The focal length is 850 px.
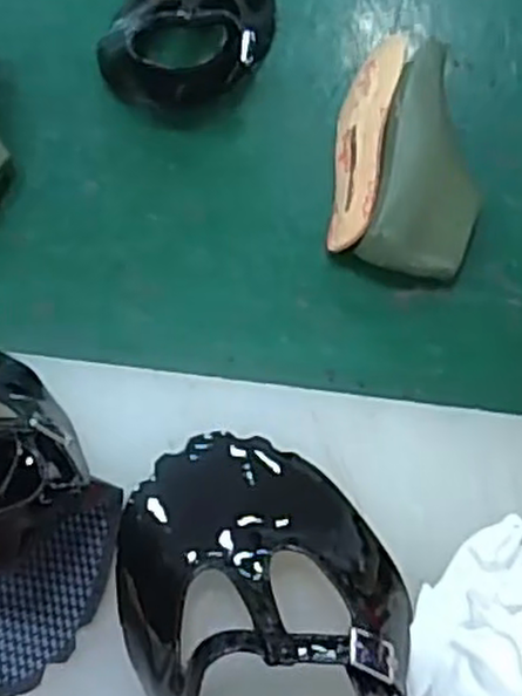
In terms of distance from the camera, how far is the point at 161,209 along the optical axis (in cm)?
62.7

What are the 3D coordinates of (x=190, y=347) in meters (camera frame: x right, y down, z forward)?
(-0.048, -0.001, 0.572)

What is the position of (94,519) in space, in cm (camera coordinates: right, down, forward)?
(-9.1, 9.4, 46.6)

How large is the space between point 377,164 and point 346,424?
0.19 metres

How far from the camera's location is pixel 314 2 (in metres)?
0.70

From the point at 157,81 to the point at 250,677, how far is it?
0.42 m

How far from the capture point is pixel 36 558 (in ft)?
1.48

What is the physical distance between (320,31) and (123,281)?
27.7 cm

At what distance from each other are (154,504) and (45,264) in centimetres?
21.2

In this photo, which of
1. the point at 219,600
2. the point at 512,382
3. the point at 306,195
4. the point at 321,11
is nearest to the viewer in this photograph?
the point at 219,600

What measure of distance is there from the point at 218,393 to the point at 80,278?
0.15 meters

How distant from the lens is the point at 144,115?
65.3 cm

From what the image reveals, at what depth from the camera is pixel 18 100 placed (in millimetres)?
648

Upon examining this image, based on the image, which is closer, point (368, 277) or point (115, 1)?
point (368, 277)

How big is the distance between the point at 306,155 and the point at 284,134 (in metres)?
0.03

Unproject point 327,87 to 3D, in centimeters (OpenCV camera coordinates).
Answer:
(5.3, -20.8, 66.6)

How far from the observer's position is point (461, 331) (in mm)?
579

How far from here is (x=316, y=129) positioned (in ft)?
2.13

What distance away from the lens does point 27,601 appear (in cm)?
44.8

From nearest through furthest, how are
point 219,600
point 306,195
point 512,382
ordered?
point 219,600 → point 512,382 → point 306,195

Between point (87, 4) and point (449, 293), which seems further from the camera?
point (87, 4)

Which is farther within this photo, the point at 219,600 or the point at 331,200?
the point at 331,200

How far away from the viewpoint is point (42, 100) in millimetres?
651
